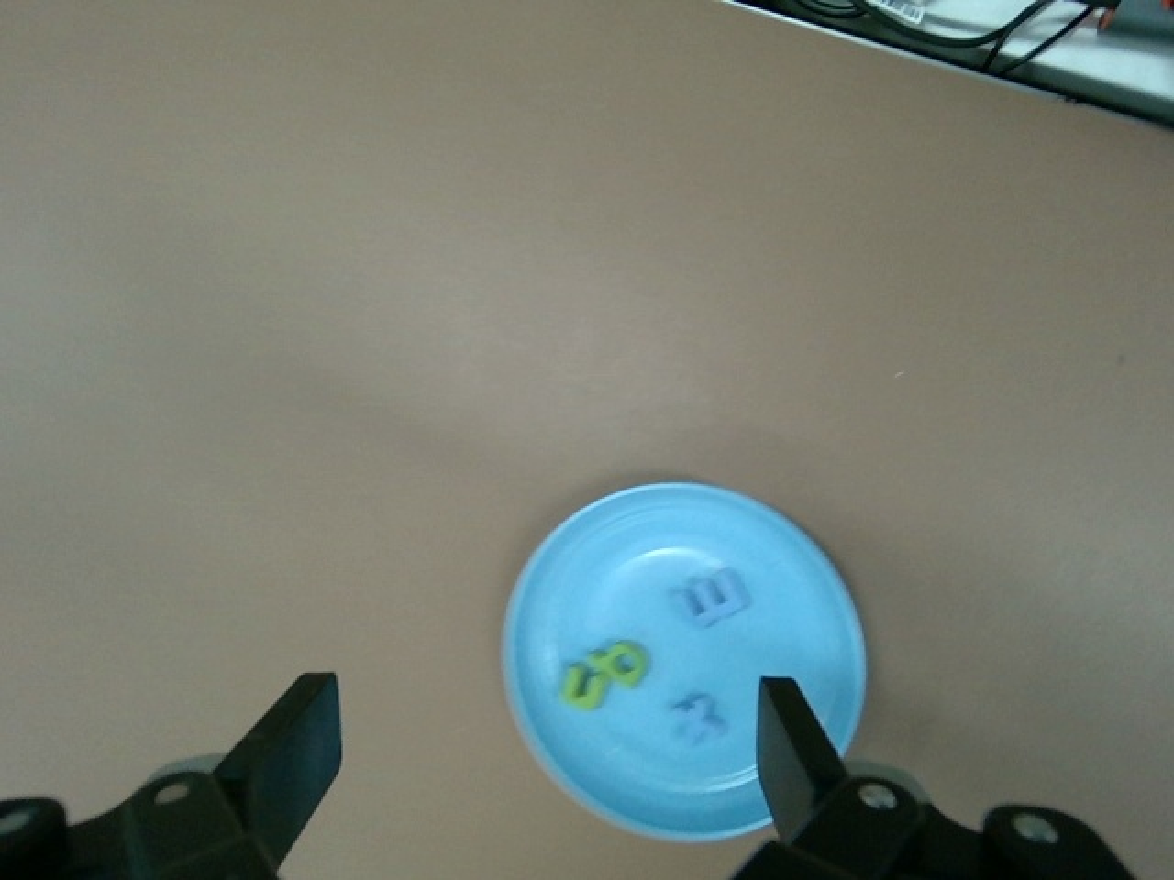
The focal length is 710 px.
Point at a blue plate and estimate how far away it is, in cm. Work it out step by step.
Pixel: (674, 594)
Endpoints: (554, 778), (806, 538)
Span in the image = sqrt((806 - 554)^2 + (778 - 538)^2) = 348 px
Actual span ≈ 20.1 cm
Depth = focal length * actual span / span in the image = 710 * 20.1 / 348 = 41.0 cm
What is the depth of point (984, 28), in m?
0.384
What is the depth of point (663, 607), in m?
0.418
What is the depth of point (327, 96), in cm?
47.7
